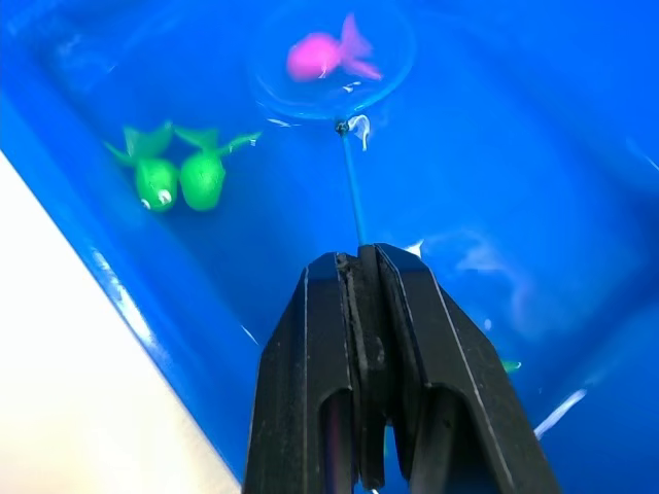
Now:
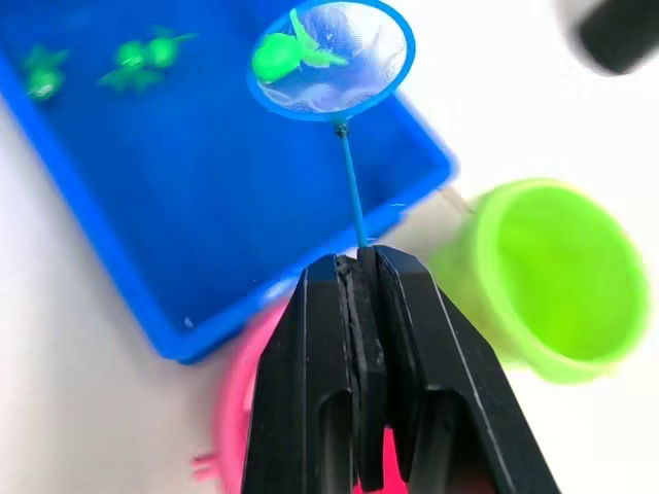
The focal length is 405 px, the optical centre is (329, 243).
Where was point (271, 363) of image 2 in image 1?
on the gripper
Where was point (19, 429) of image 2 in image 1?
out of view
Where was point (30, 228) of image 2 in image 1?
[74, 448]
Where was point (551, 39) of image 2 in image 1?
out of view
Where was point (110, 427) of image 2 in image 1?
out of view
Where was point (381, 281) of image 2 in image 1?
on the gripper
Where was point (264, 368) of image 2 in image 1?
on the gripper
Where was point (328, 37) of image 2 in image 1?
out of view
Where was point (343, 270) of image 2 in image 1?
on the gripper
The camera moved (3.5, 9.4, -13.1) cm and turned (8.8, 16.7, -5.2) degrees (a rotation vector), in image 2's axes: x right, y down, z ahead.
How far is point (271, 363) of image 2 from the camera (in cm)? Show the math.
In image 1: it moves with the camera, so can't triangulate
Estimated depth ≈ 6.1 cm
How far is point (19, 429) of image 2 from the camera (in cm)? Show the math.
In image 1: out of view, so can't triangulate
Estimated depth ≈ 20.6 cm
